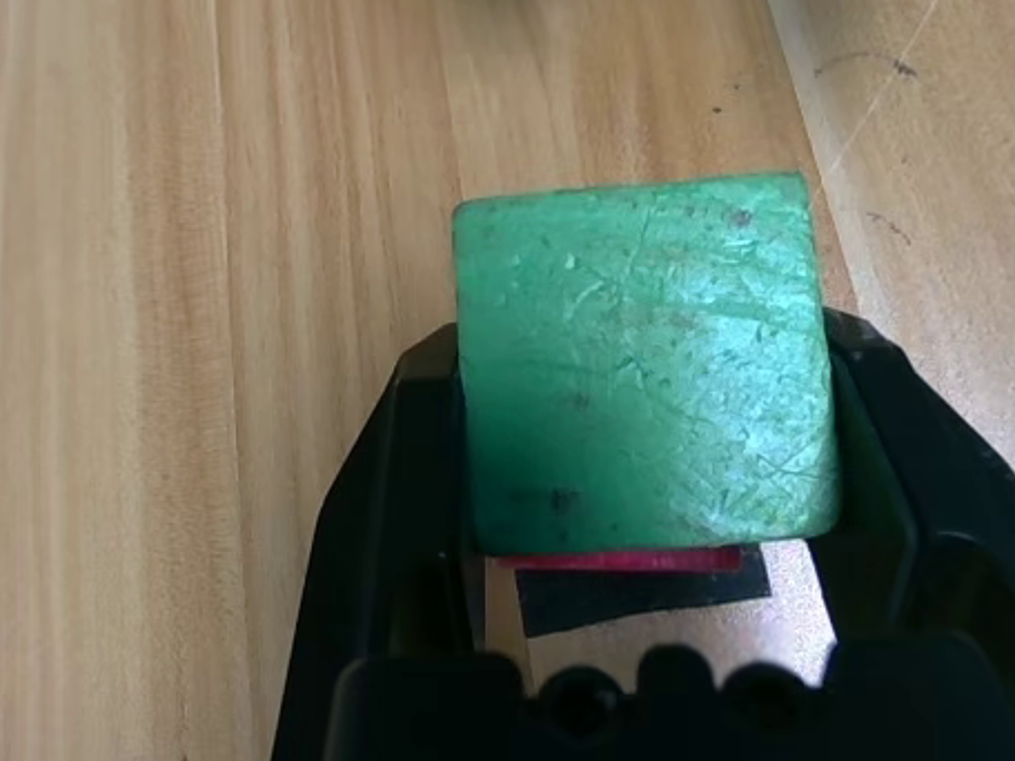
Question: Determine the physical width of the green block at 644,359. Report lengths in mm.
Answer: 40

